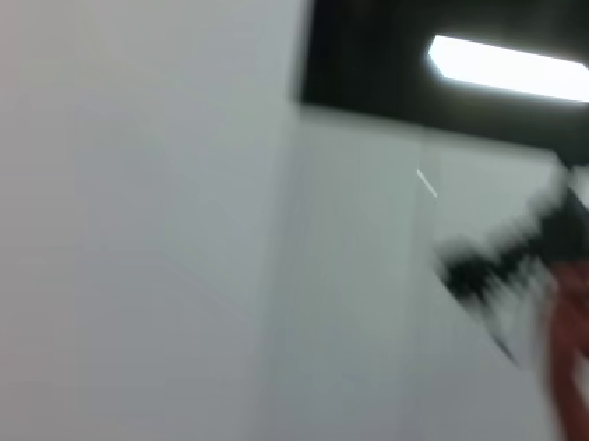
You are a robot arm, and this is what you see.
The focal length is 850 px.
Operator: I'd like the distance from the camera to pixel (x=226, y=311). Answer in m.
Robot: 0.94 m
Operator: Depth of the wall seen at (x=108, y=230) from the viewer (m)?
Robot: 0.94 m
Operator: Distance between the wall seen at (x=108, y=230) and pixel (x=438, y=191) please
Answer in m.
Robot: 0.96 m
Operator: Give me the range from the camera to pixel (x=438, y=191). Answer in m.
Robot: 1.75 m
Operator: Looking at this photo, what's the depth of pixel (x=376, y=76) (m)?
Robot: 4.51 m
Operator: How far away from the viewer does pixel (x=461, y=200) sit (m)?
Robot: 1.75 m
